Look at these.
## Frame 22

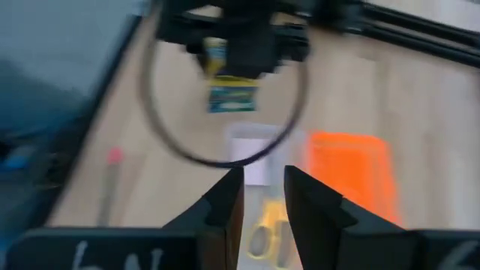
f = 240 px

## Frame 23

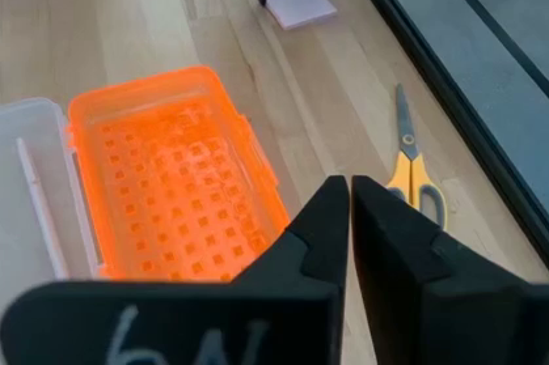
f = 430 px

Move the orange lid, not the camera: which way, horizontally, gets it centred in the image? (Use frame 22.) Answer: left
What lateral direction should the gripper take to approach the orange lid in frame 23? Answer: left
